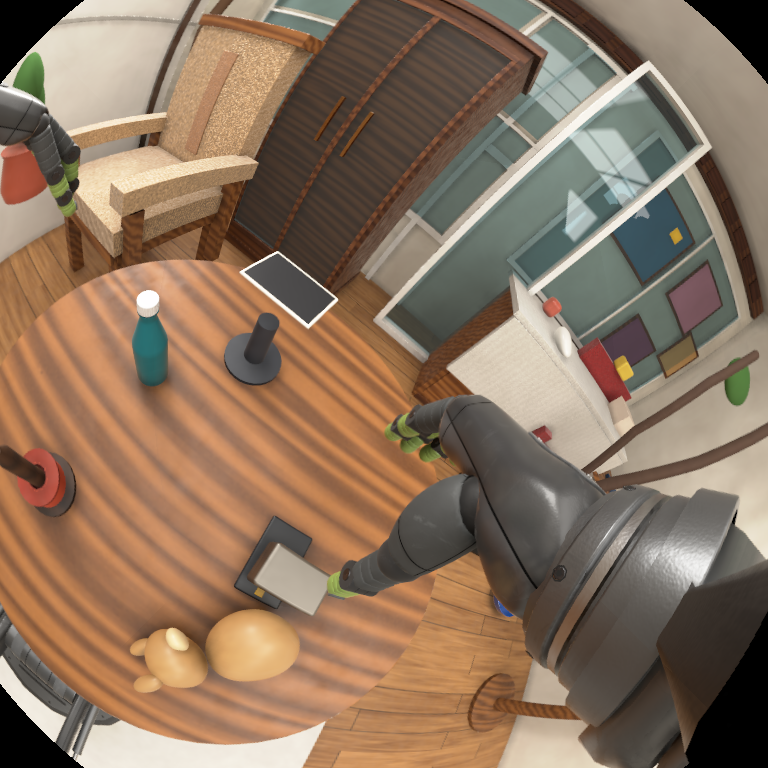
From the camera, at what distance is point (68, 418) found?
0.248 m

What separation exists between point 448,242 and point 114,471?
165.6cm

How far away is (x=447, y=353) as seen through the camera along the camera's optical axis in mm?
1750

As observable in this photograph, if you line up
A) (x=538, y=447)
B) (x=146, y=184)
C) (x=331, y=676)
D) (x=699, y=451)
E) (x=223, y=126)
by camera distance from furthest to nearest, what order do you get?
(x=699, y=451), (x=223, y=126), (x=146, y=184), (x=331, y=676), (x=538, y=447)

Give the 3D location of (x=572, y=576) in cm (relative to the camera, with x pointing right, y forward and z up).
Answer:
(4.0, 4.4, -4.1)

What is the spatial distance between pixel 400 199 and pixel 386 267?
2.967 feet

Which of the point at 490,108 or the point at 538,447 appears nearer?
the point at 538,447

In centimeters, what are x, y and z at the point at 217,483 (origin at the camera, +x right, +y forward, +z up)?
(-24.3, 36.4, -14.5)

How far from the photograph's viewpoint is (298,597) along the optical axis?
301mm

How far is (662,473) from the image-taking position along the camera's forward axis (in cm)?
84.3

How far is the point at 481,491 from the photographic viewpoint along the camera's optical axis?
84mm

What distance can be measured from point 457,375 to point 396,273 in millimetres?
1072

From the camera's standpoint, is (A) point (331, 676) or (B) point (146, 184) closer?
(A) point (331, 676)

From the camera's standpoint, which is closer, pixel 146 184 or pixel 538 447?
pixel 538 447

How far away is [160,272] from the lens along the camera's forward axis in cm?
44.8

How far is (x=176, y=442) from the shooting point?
353 mm

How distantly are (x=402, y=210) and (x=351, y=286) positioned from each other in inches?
27.31

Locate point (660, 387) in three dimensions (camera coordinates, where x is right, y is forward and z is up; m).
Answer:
(2.471, 1.799, -0.031)

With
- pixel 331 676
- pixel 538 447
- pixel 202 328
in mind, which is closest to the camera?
pixel 538 447

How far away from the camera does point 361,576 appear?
0.380 ft

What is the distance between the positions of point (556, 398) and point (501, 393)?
29.8 centimetres

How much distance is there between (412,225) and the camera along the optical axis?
1802mm

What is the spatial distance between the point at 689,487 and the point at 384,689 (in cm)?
221.4
